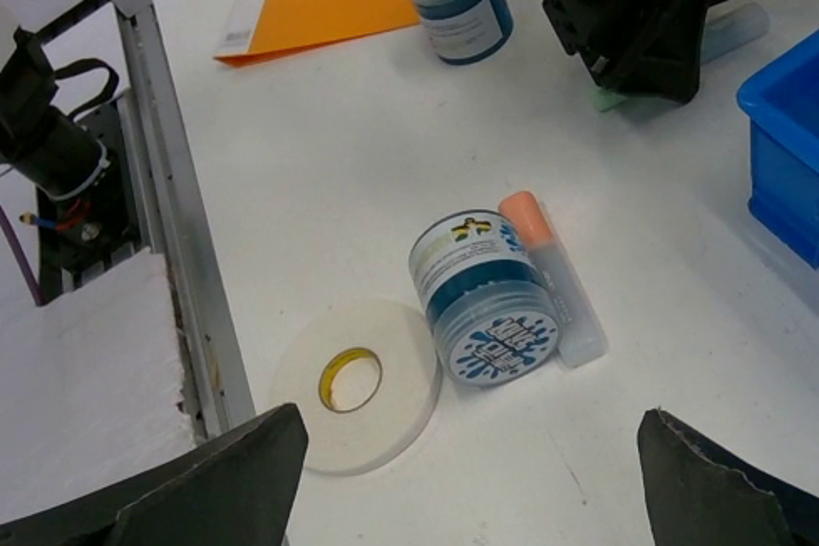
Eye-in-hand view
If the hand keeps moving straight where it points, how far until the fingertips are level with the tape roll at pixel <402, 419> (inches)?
4.7 inches

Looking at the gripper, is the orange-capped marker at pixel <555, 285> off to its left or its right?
Right

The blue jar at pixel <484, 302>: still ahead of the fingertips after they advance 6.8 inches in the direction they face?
No

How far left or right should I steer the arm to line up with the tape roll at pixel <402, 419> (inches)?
Left by 1.9 inches

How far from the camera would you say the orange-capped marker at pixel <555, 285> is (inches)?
14.1 inches

